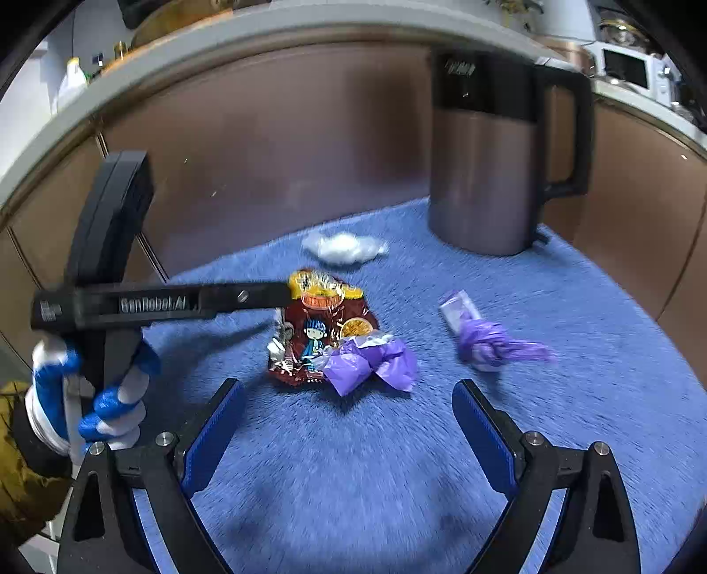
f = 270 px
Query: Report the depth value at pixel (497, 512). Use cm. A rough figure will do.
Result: Pixel (497, 512) sits about 11 cm away.
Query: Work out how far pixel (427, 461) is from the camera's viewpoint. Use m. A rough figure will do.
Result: Close to 0.14 m.
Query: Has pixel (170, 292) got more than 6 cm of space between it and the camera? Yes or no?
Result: Yes
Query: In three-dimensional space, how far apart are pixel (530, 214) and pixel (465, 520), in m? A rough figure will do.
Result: 0.30 m
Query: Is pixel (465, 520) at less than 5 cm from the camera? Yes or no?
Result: No
